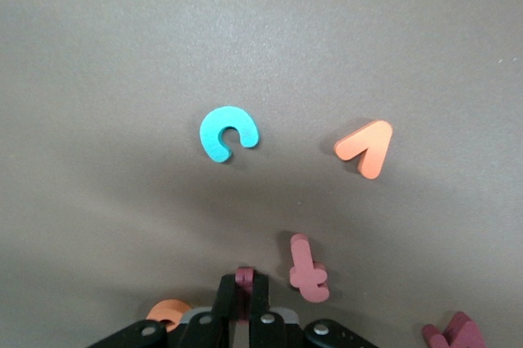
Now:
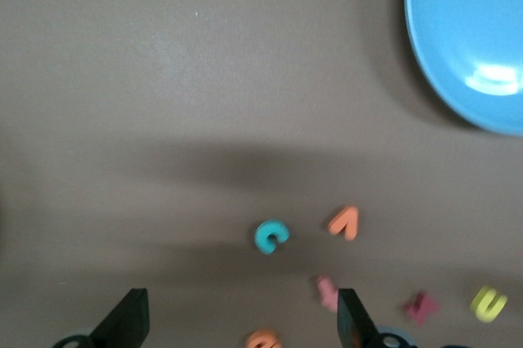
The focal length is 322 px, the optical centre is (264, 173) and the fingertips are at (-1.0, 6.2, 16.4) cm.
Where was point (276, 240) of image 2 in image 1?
[236, 141]
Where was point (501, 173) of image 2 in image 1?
out of view
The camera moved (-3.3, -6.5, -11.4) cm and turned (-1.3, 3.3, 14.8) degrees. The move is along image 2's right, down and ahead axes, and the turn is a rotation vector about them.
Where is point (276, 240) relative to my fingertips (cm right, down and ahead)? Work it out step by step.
Match in image 1: (236, 141)
Lens distortion: small
Without the rotation = (236, 141) rotated by (1.3, -3.3, -14.8) degrees = (209, 144)
Shift in y = 144 - 240 = -96 px
Pixels from centre = 144 - 173 = -29 px
Depth = (focal length · move down - pixels from centre · move ahead) / shift = (322 · (-6.5) - (-29) · (-11.4)) / (-96) = (-2093 - 330.6) / (-96) = -2423.6 / (-96) = 25.2 cm
Right of the camera = (x - centre x) · depth / focal length = (276 - 264) · 25.2 / 322 = 0.9 cm
Down from the camera = (y - centre y) · depth / focal length = (240 - 173) · 25.2 / 322 = 5.2 cm
From the fingertips = (right, down, depth) - fingertips = (0.9, 5.2, 25.2) - (-1.0, 6.2, 16.4) = (1.9, -1.0, 8.8) cm
Would the fingertips close on that exact spot? no
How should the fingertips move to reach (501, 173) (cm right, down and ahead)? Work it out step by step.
Match in image 1: out of view, so can't triangulate
Depth by eye ≈ 26.9 cm
Right of the camera ≈ 20.1 cm
Down from the camera ≈ -0.1 cm
From the fingertips = (right, down, depth) - fingertips = (20.1, -0.1, 26.9) - (-1.0, 6.2, 16.4) = (21.1, -6.3, 10.5) cm
Would the fingertips close on that exact spot? no
